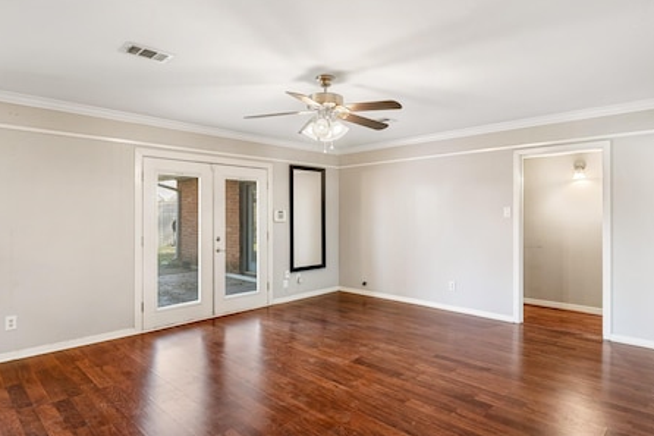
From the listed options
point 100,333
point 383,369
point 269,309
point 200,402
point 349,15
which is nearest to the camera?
point 349,15

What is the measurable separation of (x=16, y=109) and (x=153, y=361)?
2792 mm

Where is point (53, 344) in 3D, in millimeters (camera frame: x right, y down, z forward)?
(-2819, 1303, 3904)

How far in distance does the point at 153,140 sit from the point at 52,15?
8.07ft

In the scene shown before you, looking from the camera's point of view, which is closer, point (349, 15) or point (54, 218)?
point (349, 15)

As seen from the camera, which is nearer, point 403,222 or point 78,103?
point 78,103

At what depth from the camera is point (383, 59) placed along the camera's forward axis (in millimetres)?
3068

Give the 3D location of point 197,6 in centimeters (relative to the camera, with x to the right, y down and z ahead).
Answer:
(-75, -120, 227)

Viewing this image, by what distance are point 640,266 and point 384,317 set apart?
2.85 meters

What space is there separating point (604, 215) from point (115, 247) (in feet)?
18.0

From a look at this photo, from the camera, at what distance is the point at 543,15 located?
8.05ft

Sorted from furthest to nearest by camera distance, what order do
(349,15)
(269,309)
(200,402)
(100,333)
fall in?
(269,309) > (100,333) > (200,402) > (349,15)

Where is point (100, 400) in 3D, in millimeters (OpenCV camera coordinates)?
(-1724, 1385, 2879)

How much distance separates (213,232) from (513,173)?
399 cm

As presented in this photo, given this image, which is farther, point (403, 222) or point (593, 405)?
point (403, 222)

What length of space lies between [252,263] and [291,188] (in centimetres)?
137

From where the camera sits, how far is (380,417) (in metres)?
2.68

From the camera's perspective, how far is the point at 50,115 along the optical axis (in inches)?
157

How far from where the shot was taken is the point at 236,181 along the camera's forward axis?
221 inches

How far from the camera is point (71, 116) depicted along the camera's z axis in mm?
4111

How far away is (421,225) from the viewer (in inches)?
239

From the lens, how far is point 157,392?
302cm

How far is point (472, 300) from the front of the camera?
18.0 ft
